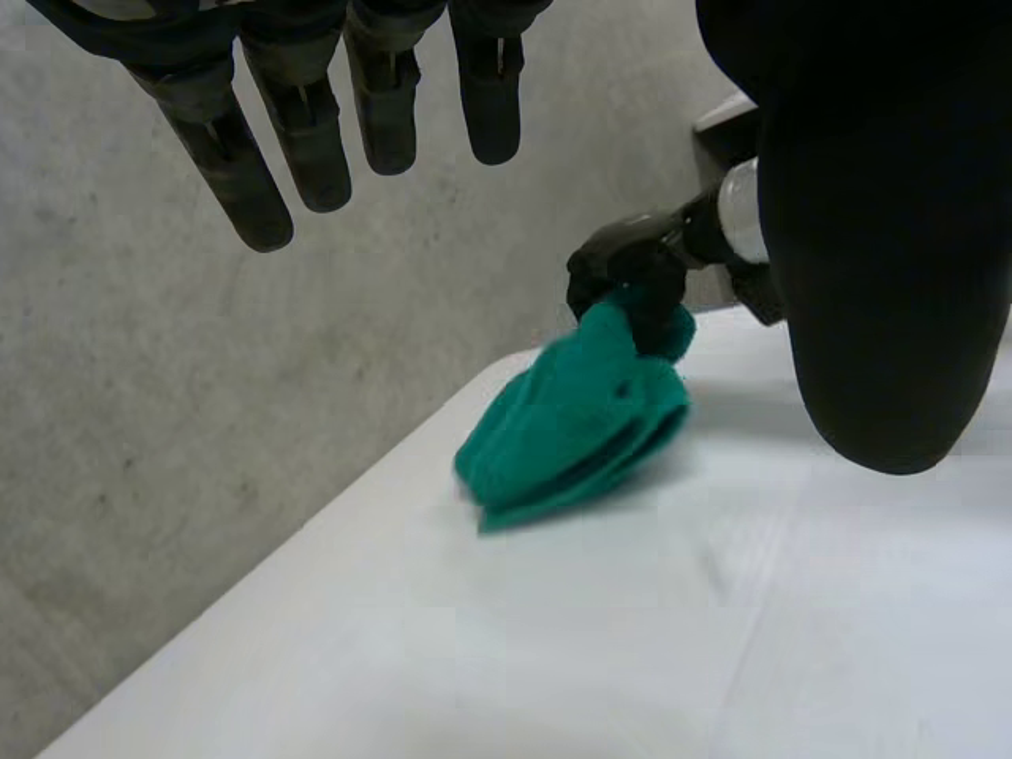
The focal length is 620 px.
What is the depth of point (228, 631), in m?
0.566
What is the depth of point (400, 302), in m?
0.861
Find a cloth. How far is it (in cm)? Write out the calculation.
Location: (595, 407)
Edges: (480, 508), (692, 320)
Apparent span = √((692 - 480)² + (508 - 320)²) = 283 px
Actual span ≈ 24.2 cm
Distance from the camera = focal length · actual span / apparent span = 620 · 24.2 / 283 = 53.0 cm
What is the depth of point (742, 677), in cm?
29.6
